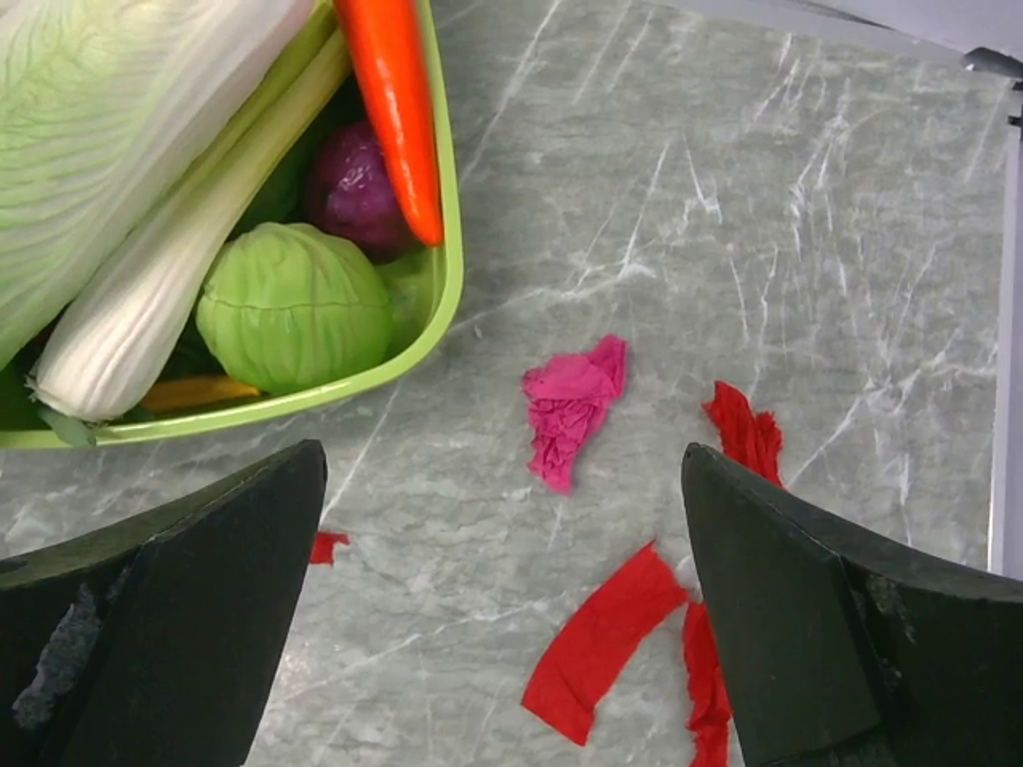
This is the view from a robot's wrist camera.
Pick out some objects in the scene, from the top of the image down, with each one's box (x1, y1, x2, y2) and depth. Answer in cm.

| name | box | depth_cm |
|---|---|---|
| orange carrot | [334, 0, 443, 246] | 30.9 |
| green plastic bin | [0, 0, 464, 449] | 37.4 |
| green cabbage | [0, 0, 313, 369] | 24.2 |
| green leek | [29, 3, 350, 423] | 27.9 |
| purple onion | [304, 121, 419, 264] | 33.2 |
| green cabbage | [197, 224, 393, 395] | 28.8 |
| pink cloth | [523, 336, 627, 494] | 37.0 |
| orange carrot | [141, 376, 261, 414] | 33.9 |
| red cloth strip | [703, 380, 783, 486] | 38.0 |
| red cloth strip | [523, 542, 687, 746] | 36.2 |
| red cloth strip | [683, 602, 732, 767] | 35.4 |

